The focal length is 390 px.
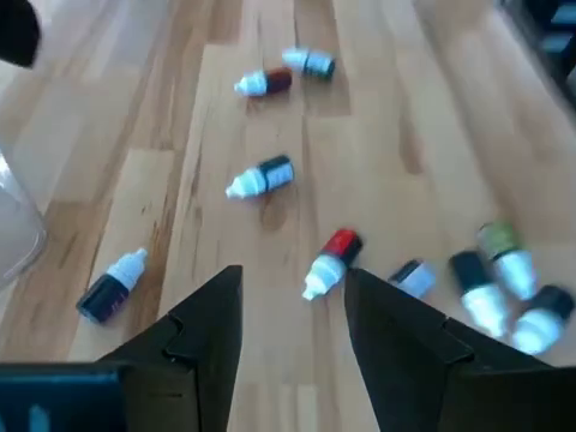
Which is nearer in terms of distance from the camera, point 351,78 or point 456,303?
point 456,303

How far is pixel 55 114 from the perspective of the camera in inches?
12.18

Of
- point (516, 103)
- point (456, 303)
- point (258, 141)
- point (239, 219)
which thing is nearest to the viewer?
point (456, 303)

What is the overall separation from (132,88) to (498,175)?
12.06 inches

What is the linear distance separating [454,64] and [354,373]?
31.0 centimetres

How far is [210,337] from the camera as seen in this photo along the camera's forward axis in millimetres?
64

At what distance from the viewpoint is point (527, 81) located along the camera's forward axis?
14.54 inches

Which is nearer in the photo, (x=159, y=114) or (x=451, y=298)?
(x=451, y=298)

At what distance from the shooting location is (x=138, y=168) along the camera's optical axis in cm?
28.1

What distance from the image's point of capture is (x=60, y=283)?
22.5cm

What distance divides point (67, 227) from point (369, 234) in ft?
0.65

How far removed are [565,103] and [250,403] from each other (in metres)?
0.36

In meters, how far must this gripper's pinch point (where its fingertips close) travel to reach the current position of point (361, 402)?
0.12

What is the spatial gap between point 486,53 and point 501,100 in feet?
0.24

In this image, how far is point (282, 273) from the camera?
0.783 ft

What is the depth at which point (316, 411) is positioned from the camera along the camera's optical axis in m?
0.20

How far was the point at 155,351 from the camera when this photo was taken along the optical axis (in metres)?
0.06

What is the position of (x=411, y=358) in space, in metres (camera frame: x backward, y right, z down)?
(-0.073, 0.023, 0.026)

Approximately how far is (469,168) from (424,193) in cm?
4.7

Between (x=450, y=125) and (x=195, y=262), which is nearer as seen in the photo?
(x=195, y=262)

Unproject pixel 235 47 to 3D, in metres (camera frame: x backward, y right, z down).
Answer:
(-0.377, -0.051, -0.164)

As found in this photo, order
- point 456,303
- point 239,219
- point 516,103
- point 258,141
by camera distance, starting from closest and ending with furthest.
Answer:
point 456,303
point 239,219
point 258,141
point 516,103

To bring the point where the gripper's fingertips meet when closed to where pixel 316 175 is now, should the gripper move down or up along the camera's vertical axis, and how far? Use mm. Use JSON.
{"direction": "up", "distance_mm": 49}

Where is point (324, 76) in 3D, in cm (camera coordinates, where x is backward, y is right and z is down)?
(-34.2, 3.1, -12.2)

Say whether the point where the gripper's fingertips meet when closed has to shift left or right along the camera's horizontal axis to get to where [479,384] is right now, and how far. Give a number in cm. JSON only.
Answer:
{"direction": "right", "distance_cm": 2.3}

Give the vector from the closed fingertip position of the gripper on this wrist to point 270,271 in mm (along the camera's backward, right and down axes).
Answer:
(-129, -15, 14)

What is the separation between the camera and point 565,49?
0.61 metres
